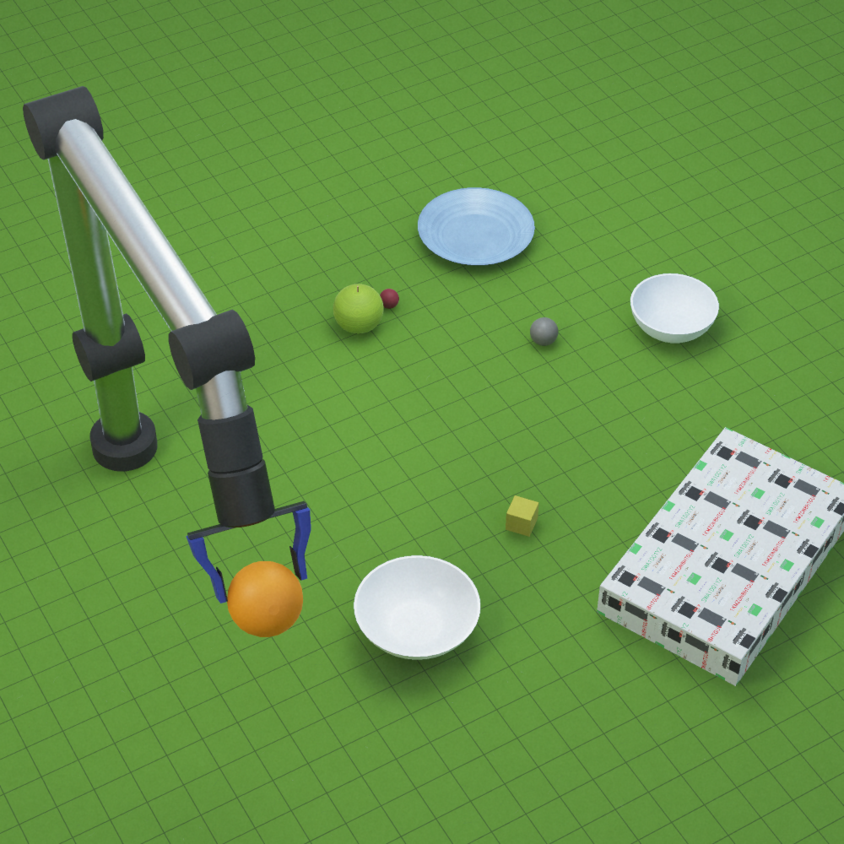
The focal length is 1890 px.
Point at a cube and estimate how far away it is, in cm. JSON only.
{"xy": [522, 516], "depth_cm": 239.6}
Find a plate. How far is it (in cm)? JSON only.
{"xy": [476, 226], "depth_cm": 281.6}
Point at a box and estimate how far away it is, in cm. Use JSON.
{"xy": [726, 555], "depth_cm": 232.5}
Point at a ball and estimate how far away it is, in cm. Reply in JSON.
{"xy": [543, 331], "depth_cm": 262.2}
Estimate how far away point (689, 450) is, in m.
2.52
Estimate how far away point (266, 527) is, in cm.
242.4
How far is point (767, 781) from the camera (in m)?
2.17
